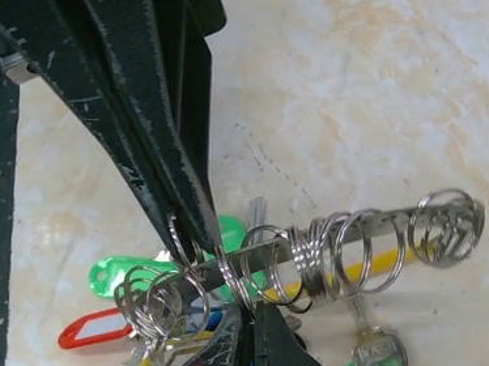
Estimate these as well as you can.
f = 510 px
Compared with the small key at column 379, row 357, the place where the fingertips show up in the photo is higher.
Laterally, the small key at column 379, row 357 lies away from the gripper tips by 5.5 cm right.
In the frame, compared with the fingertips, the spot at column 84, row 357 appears lower.
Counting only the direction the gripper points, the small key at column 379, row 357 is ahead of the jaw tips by 3.2 cm.
